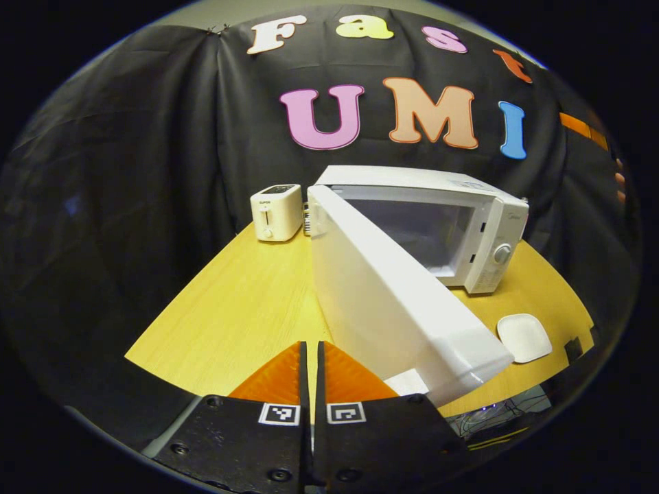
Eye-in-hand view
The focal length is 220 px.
**Question:** Taking depth into account, what's the distance between the toaster near column 277, row 213 and the table near column 230, row 309 in mm?
**Answer:** I get 344mm.

**Question:** Need the farther of the toaster near column 277, row 213 and the table near column 230, row 309 from the camera.
**Answer:** Probably the toaster.

**Question:** If you measured from the camera, would the microwave near column 463, row 226 or point column 333, row 124 be closer?
**Answer:** That's the microwave near column 463, row 226.

**Question:** Is point column 292, row 283 more remote from the camera than point column 246, row 246? Answer yes or no.
**Answer:** No.

**Question:** how far apart the microwave near column 463, row 226 and point column 292, row 283
[mm]
**Answer:** Straight line: 404mm.

**Question:** Compare the depth of point column 202, row 247 and point column 276, row 236; which is closer to the camera?
**Answer:** Going with point column 276, row 236.

**Question:** how far is it point column 202, row 247 to point column 408, row 164
[mm]
**Answer:** They're about 903mm apart.

**Question:** Checking: how far is point column 213, row 364 from my camera right now in mm?
**Answer:** Point column 213, row 364 sits about 278mm away.

